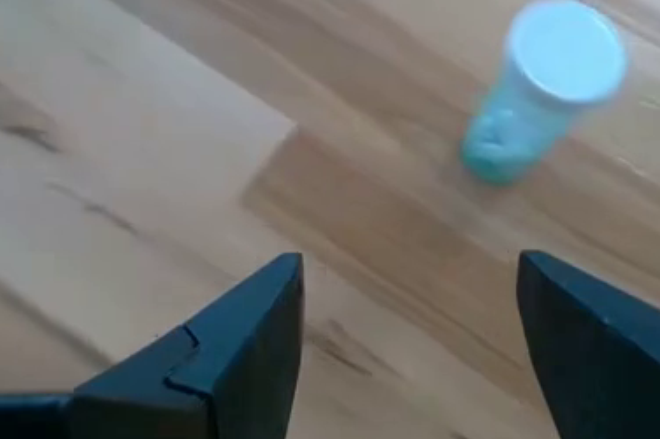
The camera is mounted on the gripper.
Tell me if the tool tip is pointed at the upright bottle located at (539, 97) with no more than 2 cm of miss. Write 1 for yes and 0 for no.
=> 0
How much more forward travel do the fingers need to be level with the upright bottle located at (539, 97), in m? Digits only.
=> 0.029
